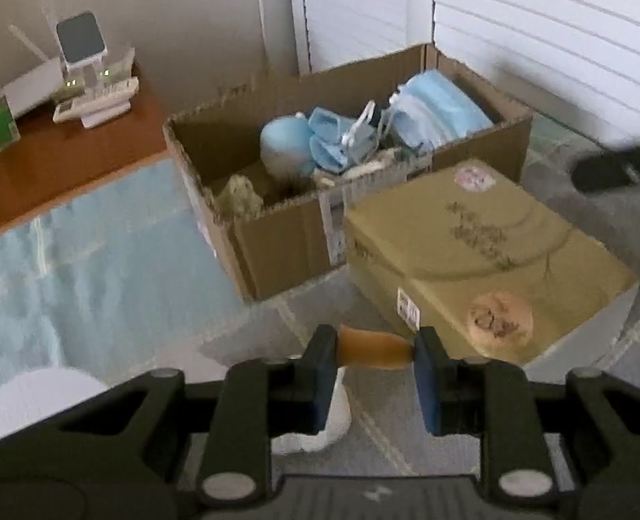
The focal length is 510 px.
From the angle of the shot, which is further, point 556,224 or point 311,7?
point 311,7

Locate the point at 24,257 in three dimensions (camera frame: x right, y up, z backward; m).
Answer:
(-0.248, -0.003, -0.370)

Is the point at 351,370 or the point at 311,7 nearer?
the point at 351,370

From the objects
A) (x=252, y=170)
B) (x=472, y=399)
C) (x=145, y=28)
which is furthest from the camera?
(x=145, y=28)

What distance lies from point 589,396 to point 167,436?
75 mm

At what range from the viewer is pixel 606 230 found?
31.0cm

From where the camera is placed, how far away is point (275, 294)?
31.6 cm

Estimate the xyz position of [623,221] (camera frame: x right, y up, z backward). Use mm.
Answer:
(216, 25, -314)

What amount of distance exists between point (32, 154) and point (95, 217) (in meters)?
0.327

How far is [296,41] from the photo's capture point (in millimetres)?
985

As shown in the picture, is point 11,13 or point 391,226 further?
point 11,13

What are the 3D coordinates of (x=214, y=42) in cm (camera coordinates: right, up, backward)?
(-22.1, 42.9, -93.5)

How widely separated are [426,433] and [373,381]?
4.2cm

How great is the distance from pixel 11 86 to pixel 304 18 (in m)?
0.570

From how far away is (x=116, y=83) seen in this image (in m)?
0.674

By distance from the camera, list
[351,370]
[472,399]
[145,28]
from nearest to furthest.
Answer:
[472,399], [351,370], [145,28]

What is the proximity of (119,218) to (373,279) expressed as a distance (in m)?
0.229

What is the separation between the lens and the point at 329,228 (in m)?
0.295

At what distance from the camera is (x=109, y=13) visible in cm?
79.0

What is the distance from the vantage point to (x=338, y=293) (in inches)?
12.26

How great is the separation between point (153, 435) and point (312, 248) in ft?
0.753

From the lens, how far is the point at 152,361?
29.0cm

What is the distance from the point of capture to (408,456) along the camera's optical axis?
9.10 inches
